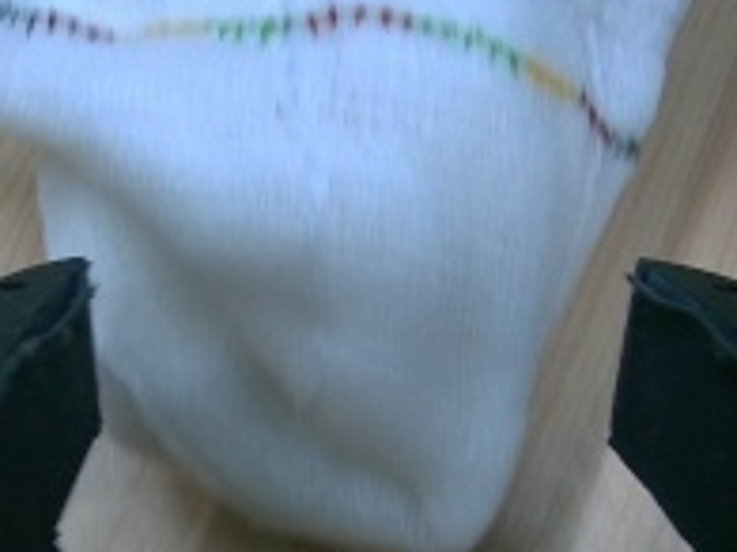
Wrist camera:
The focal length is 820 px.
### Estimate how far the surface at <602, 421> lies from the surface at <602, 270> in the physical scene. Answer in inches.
roughly 1.1in

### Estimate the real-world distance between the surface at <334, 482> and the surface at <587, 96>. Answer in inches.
Close to 2.4in.

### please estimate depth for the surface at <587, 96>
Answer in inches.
I'd say 4.5in.

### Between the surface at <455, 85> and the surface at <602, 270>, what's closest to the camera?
The surface at <455, 85>.

